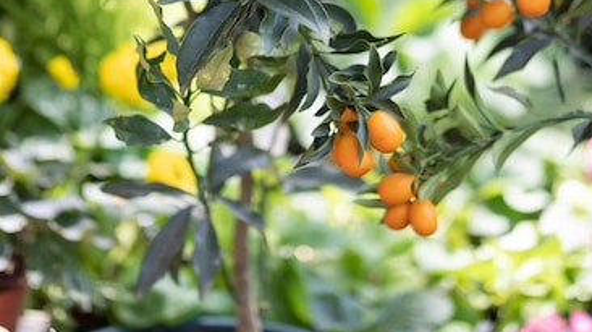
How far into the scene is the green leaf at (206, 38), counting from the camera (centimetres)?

124.1 centimetres

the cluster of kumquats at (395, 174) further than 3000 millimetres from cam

no

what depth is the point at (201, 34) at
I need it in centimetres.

124.1 centimetres

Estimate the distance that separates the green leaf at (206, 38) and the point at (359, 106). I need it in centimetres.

13.6 centimetres

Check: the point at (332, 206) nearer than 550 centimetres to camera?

yes

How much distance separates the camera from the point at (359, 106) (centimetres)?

129.4 centimetres

